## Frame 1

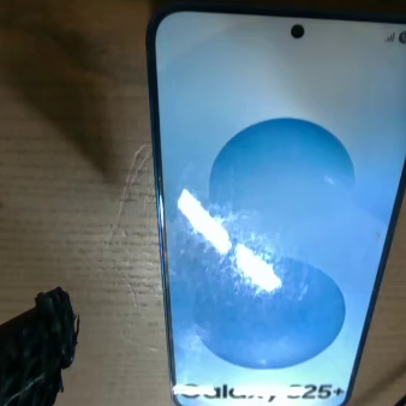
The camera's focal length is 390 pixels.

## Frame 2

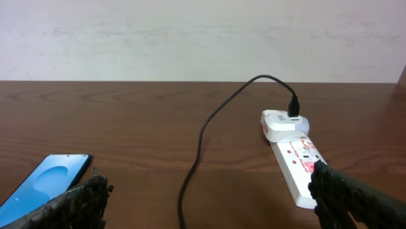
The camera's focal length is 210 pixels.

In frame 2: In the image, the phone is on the left.
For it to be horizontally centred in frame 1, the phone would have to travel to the left.
